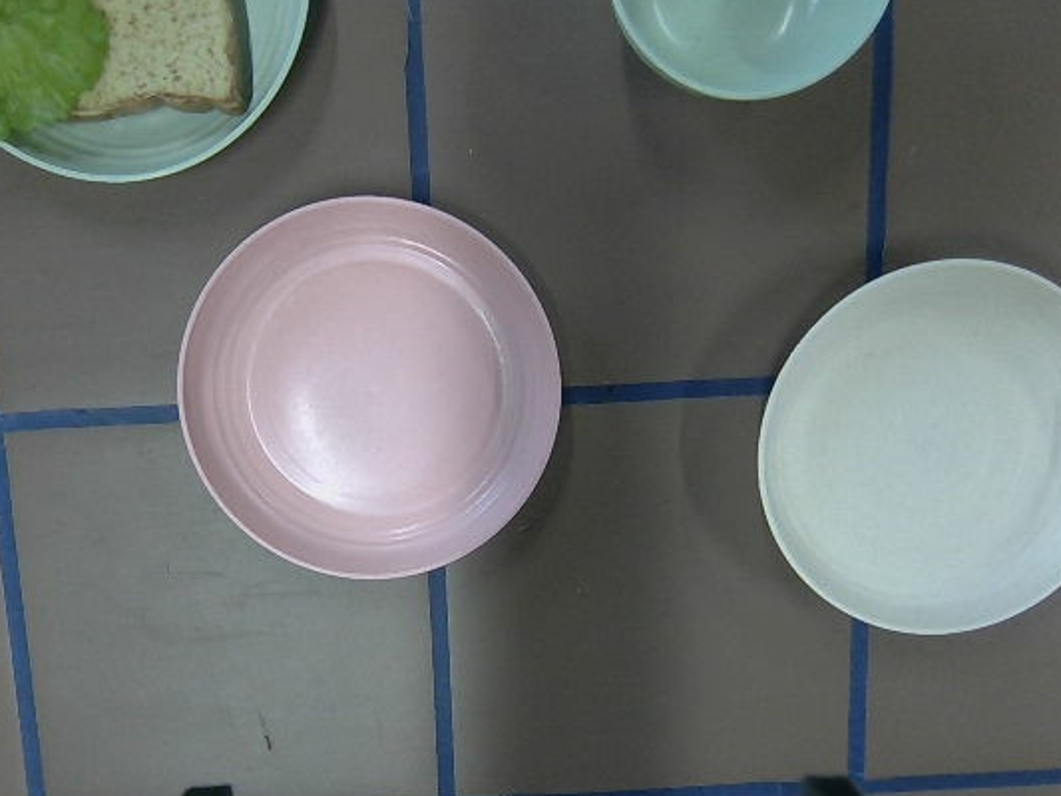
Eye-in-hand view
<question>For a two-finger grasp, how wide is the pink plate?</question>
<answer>My estimate is 209mm.</answer>
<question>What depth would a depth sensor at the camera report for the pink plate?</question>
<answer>Somewhere near 507mm.</answer>
